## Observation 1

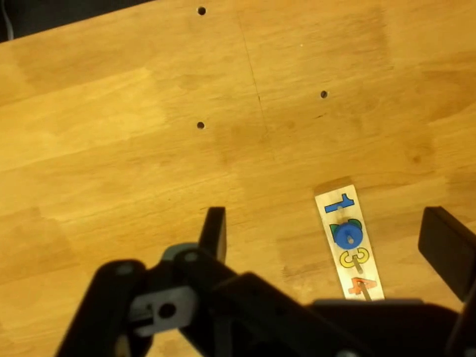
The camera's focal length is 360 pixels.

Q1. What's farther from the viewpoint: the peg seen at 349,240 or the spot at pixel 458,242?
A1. The peg seen at 349,240

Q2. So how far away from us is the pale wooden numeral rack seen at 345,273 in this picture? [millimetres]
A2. 513 mm

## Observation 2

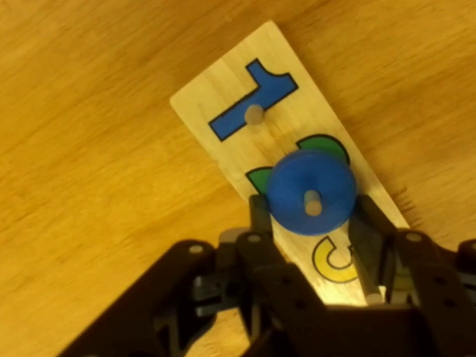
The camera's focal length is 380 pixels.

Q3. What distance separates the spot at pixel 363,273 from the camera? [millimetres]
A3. 173 mm

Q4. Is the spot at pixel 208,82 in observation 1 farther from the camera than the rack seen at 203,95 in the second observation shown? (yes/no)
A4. Yes

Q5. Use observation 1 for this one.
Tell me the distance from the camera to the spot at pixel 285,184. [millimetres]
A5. 486 mm

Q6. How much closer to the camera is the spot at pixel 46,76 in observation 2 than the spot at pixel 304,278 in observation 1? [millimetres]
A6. 346 mm

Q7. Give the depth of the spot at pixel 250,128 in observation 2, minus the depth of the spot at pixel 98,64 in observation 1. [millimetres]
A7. -285 mm

